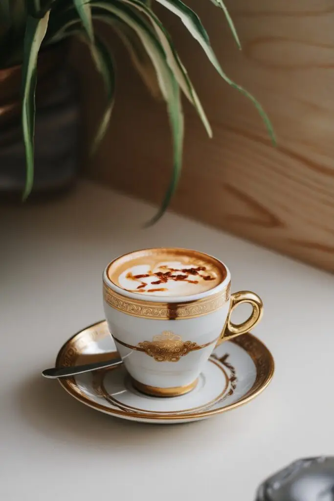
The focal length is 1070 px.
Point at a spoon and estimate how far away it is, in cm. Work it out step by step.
Location: (79, 369)
Opposite edges: (42, 375), (122, 361)
Size in pixels = √((122 - 42)² + (375 - 361)²) = 81 px
Actual size ≈ 5.5 cm
Distance = focal length × actual size / size in pixels = 1070 × 5.5 / 81 = 72.7 cm
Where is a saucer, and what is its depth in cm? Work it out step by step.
Location: (203, 401)
Opposite edges: (60, 379), (269, 382)
Size in pixels = √((269 - 60)² + (382 - 379)²) = 209 px
Actual size ≈ 14.5 cm
Distance = focal length × actual size / size in pixels = 1070 × 14.5 / 209 = 74.2 cm
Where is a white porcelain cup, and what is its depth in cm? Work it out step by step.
Location: (172, 330)
Opposite edges: (117, 345), (261, 306)
Size in pixels = √((261 - 117)² + (345 - 306)²) = 149 px
Actual size ≈ 9.9 cm
Distance = focal length × actual size / size in pixels = 1070 × 9.9 / 149 = 71.1 cm
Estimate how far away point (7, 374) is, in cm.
77.9
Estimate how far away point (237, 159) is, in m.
1.023
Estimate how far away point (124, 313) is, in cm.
70.4
